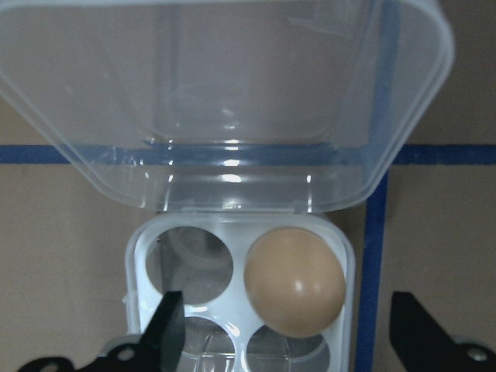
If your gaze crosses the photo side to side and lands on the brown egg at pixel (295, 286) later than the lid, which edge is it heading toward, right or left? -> right
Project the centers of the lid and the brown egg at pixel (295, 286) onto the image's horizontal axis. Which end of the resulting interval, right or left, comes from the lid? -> left
